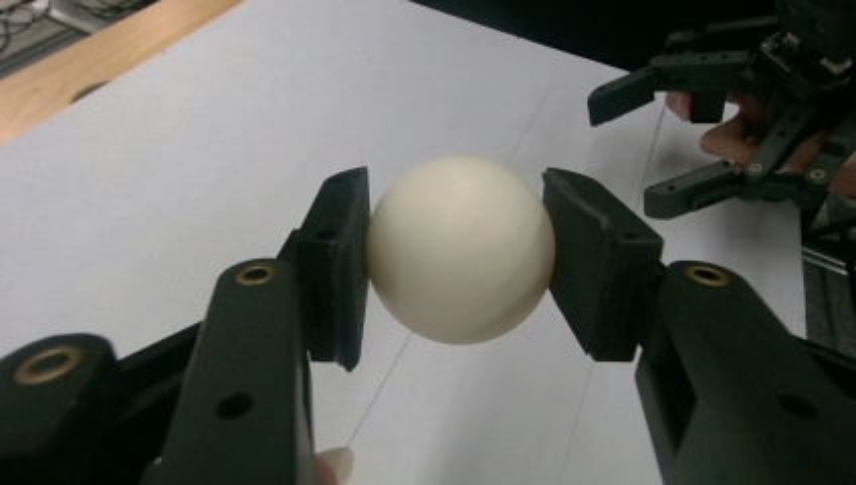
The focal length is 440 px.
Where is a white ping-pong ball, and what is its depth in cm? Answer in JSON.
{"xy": [459, 243], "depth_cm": 9.4}
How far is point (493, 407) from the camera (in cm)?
21.3
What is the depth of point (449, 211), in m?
0.096
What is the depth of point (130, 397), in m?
0.068
